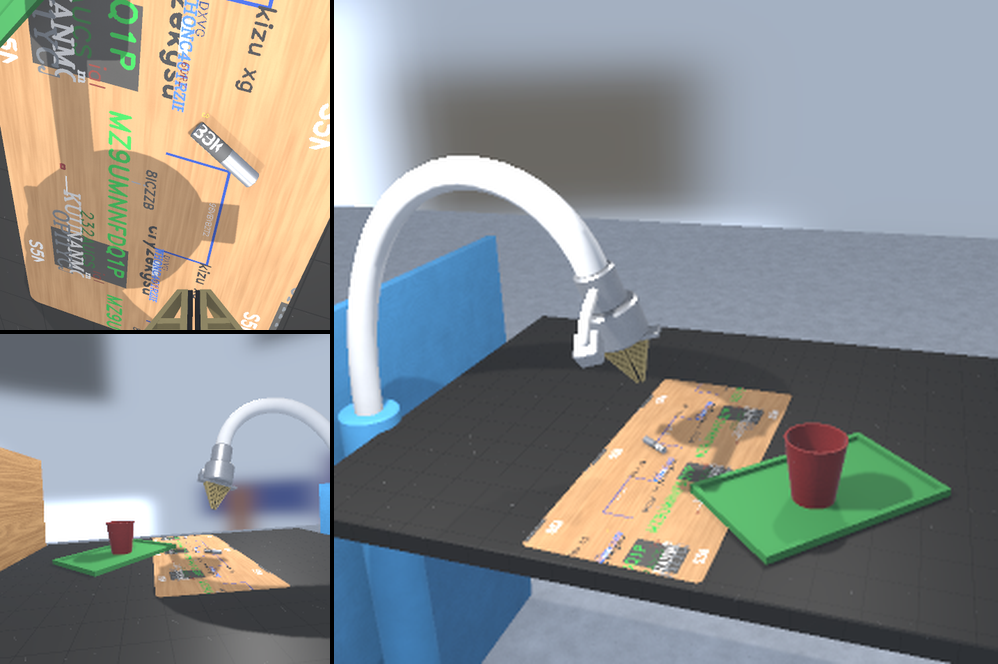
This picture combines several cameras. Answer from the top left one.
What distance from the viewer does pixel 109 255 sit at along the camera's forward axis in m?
0.328

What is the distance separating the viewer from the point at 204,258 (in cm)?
29.4

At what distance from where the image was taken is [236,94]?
21.3cm

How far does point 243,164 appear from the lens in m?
0.228

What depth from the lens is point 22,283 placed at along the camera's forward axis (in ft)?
1.304

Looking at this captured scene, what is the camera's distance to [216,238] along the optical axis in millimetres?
278

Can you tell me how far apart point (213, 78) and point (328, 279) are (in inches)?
6.08

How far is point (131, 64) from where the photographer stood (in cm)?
22.5

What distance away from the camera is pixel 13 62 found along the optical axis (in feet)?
0.827

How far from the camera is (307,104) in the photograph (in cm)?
20.2

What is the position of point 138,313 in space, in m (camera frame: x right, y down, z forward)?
(-0.023, 0.128, 0.363)

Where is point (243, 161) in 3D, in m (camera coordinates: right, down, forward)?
(0.044, -0.002, 0.229)

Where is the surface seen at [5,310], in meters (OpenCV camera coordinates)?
(-0.160, 0.147, 0.439)
